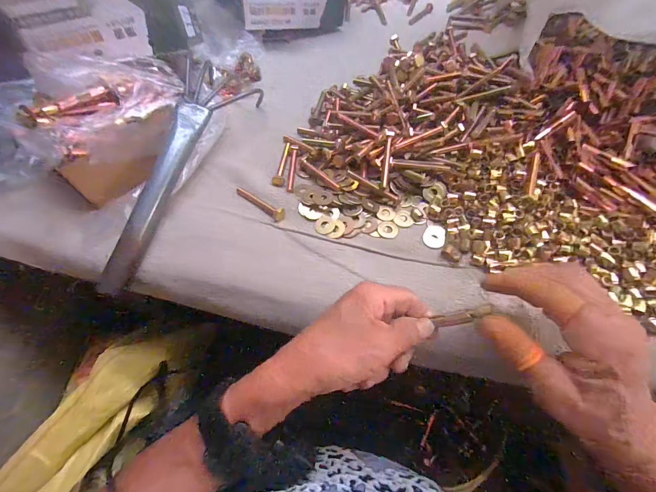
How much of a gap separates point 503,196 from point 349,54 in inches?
13.87

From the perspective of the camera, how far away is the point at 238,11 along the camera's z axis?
462 mm

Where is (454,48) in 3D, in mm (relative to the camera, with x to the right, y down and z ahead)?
(192, -300, 470)

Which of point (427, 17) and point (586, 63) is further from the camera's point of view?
point (427, 17)

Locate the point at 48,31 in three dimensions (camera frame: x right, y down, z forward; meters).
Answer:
(-0.279, -0.214, 0.309)

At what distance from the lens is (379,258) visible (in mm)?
304

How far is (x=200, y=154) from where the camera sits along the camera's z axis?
36.7 cm

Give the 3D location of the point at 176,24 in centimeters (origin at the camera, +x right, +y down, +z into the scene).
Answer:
(-16.7, -24.3, 34.0)

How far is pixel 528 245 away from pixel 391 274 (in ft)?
0.421

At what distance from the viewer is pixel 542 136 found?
1.058 ft

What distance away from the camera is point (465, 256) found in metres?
0.298

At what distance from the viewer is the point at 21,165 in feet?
0.946

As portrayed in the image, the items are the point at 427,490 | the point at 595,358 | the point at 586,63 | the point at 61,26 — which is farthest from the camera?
the point at 586,63

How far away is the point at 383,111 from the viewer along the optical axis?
34.7 centimetres

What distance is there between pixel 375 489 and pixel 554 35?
1.717 ft

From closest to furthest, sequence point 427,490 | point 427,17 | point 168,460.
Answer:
1. point 168,460
2. point 427,490
3. point 427,17

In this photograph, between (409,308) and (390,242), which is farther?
(390,242)

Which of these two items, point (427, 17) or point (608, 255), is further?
point (427, 17)

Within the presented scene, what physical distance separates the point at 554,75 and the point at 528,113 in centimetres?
8.0

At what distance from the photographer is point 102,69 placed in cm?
30.0

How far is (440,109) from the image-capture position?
1.201 feet

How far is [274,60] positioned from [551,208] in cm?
42.9

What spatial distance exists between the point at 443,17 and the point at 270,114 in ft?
1.195
